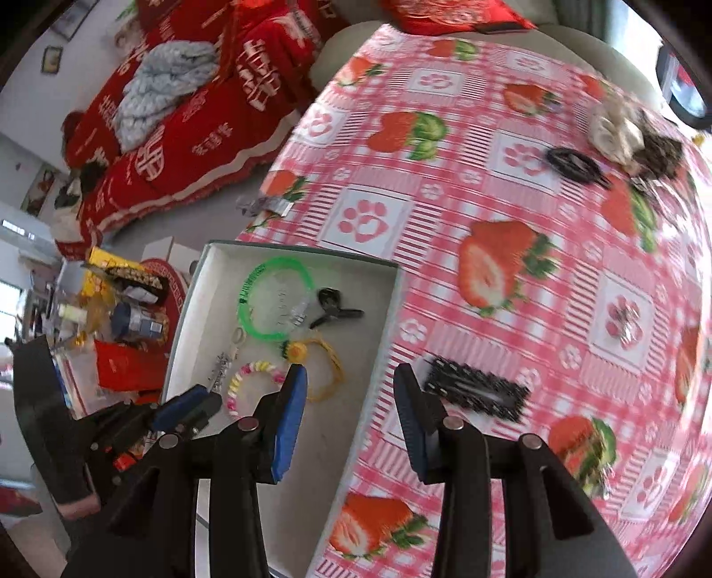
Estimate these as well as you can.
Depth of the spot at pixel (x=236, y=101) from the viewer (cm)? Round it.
Somewhere near 69 centimetres.
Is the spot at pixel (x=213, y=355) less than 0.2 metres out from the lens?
Nope
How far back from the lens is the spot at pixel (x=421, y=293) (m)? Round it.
About 0.21 metres.
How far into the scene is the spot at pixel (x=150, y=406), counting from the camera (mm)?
Estimated at 156 millimetres.
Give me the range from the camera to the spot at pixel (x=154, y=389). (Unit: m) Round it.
That's 0.46 metres.
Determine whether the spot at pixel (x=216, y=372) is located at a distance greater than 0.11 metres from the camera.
Yep
